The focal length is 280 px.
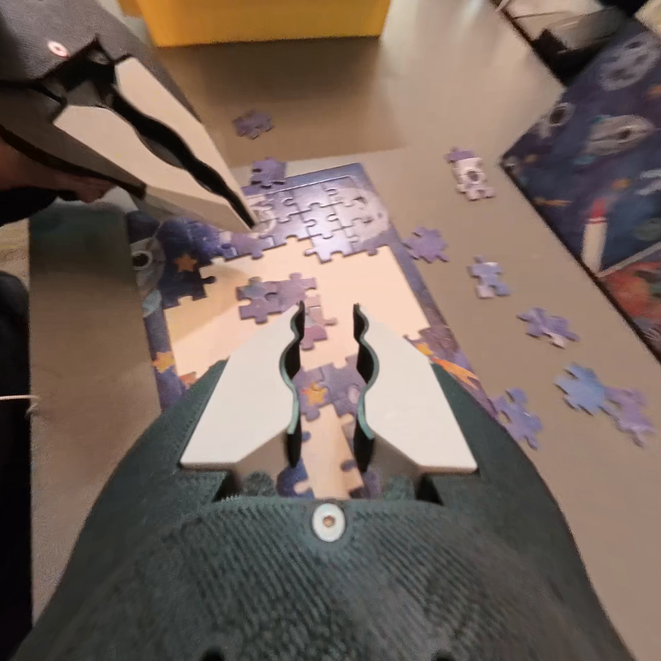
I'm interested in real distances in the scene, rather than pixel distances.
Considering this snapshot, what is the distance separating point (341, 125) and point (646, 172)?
0.26 m

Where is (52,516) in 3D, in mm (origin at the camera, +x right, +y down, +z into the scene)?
(-161, 108, 161)

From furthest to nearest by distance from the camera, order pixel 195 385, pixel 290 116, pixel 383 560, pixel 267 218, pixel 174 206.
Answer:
1. pixel 290 116
2. pixel 267 218
3. pixel 174 206
4. pixel 195 385
5. pixel 383 560

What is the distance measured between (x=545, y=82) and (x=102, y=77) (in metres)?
0.47

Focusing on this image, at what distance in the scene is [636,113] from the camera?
20.8 cm

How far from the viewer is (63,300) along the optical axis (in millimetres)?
204

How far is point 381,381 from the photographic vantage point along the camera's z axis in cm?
8.6

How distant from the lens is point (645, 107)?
8.07 inches

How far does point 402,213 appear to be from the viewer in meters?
0.26

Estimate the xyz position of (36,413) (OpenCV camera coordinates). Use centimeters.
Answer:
(-18.9, 5.3, 17.8)

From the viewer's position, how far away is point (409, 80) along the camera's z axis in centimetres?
32.3

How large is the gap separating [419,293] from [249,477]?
0.666 feet

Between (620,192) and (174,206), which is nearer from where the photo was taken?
(174,206)

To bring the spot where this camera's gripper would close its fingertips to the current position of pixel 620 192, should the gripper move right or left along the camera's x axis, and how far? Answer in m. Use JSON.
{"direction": "right", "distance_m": 0.234}

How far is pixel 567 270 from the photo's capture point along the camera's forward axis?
0.25 m

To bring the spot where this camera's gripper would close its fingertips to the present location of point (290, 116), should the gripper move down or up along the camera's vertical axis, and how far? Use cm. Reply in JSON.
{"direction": "up", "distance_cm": 20.8}

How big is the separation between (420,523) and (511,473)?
0.089 feet

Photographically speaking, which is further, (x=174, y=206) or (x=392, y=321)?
(x=392, y=321)

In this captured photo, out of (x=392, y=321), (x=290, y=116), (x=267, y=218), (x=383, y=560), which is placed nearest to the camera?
(x=383, y=560)

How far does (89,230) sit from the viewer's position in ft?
0.74

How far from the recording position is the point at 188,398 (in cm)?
8.0

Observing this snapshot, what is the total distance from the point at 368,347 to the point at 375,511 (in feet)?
0.19

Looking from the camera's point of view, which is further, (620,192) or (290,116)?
(290,116)

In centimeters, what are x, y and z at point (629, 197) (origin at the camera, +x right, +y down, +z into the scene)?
(23.7, -10.6, 22.0)

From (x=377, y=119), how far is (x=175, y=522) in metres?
0.37

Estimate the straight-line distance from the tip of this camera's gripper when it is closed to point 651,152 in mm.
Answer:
273

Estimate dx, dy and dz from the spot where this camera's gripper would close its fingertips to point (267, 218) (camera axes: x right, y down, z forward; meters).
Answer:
(-0.055, -0.084, 0.090)
